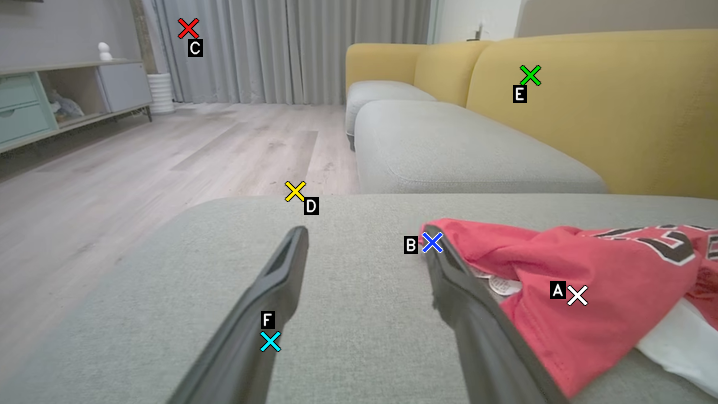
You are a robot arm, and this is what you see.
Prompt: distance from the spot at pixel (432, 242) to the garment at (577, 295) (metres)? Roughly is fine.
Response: approx. 0.18 metres

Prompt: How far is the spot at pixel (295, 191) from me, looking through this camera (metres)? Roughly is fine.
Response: approx. 1.33 metres

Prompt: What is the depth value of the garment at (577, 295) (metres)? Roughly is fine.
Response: approx. 0.20 metres

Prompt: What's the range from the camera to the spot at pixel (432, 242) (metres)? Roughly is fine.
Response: approx. 0.10 metres

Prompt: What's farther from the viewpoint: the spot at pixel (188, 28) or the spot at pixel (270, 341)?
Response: the spot at pixel (188, 28)

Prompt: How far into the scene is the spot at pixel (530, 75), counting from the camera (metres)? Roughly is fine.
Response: approx. 1.05 metres

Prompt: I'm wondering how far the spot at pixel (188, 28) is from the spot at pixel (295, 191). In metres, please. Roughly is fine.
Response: approx. 3.02 metres

